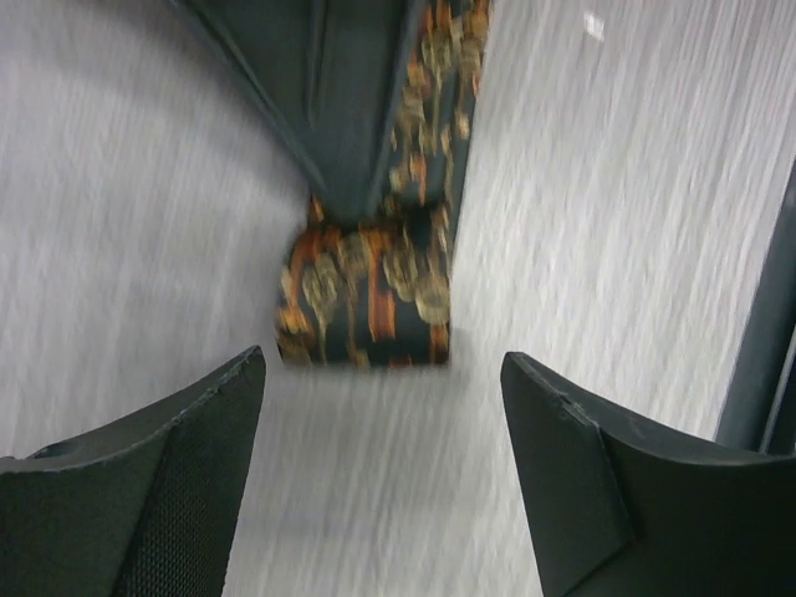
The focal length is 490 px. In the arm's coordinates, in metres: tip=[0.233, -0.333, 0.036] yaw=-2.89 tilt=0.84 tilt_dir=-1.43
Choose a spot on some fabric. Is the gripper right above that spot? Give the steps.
Fabric: at (366, 286)
Where the gripper would land: (385, 357)
Gap right in the image: about -0.007 m
Gap up in the image: about 0.022 m
Image right, in the arm's axes = (cos(yaw), sin(yaw)) = (cos(-2.89), sin(-2.89)) = (-0.969, -0.249)
Image up, in the arm's axes = (-sin(yaw), cos(yaw)) = (0.249, -0.969)
Move = gap right * image right + gap up * image up = -0.007 * (-0.969, -0.249) + 0.022 * (0.249, -0.969) = (0.012, -0.020) m
Target = tip + move = (0.233, -0.333) + (0.012, -0.020) = (0.245, -0.353) m
Length of the move = sqrt(0.012^2 + (-0.020)^2) = 0.023 m
Lined up (within 0.02 m)? 0.023 >= 0.02, so no
